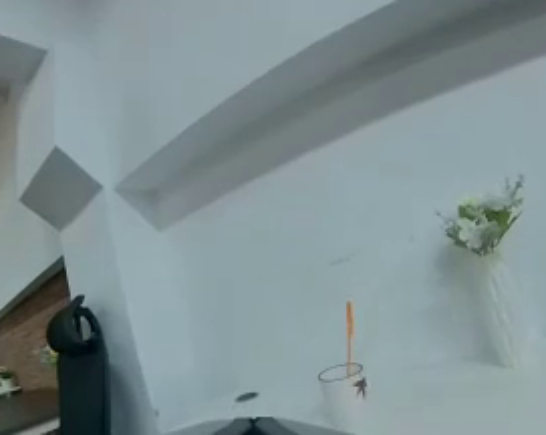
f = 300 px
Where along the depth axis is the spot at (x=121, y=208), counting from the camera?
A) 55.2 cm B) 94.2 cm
B
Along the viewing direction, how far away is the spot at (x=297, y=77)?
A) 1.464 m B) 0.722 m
B
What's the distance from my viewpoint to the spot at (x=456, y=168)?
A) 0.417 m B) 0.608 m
B
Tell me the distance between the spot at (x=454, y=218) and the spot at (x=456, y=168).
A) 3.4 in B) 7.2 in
B
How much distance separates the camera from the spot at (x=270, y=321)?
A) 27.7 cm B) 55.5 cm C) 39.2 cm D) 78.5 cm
D
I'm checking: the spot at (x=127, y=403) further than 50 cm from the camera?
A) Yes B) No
A
